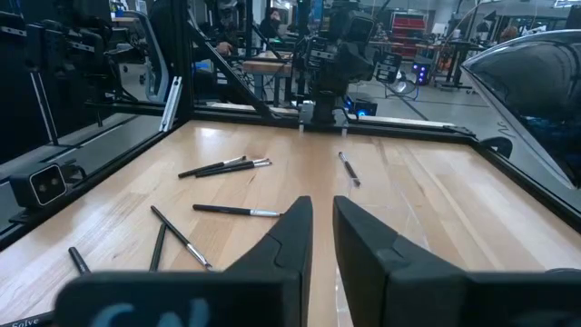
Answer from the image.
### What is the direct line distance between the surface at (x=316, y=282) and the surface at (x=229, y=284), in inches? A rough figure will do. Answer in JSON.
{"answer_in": 11}

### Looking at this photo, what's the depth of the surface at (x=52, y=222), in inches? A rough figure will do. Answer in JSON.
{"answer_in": 14}

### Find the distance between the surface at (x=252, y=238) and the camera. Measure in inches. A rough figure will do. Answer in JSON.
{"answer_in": 14}

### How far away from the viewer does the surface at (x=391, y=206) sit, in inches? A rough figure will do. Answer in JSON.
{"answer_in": 17}

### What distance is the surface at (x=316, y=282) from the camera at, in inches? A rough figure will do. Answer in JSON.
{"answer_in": 12}

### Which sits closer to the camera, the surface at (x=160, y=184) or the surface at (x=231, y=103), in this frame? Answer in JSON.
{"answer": "surface at (x=160, y=184)"}

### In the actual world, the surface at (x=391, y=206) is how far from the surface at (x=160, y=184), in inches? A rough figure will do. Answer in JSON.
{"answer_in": 14}

